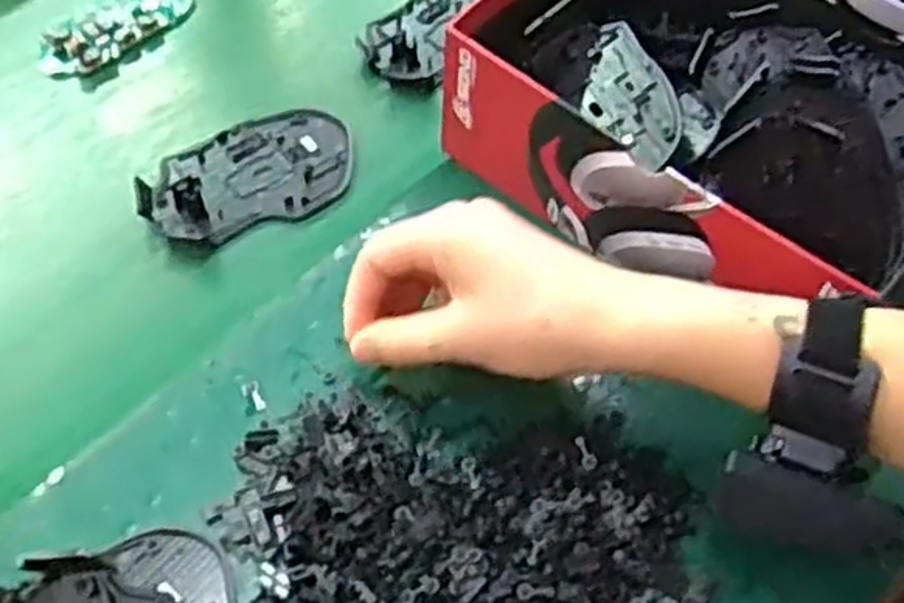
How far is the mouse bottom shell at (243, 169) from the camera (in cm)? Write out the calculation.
Endpoints: (137, 213), (353, 144)
Real size ≈ 12.3 cm
Size in the image = √((353 - 137)² + (213 - 144)²) = 227 px
Focal length ≈ 970 px
Depth = focal length · real size / size in the image = 970 · 12.3 / 227 = 52.6 cm
